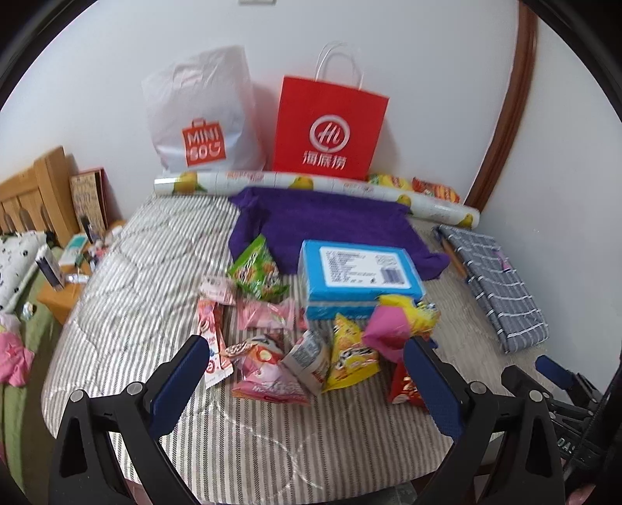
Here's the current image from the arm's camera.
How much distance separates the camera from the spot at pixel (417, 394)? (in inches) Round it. 9 in.
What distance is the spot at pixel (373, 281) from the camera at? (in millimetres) 280 mm.
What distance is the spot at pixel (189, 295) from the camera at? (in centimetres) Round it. 29 cm.
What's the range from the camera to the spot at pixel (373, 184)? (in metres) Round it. 0.51 m.
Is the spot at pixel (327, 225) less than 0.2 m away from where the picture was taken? No.
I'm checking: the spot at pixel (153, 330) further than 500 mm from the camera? No.
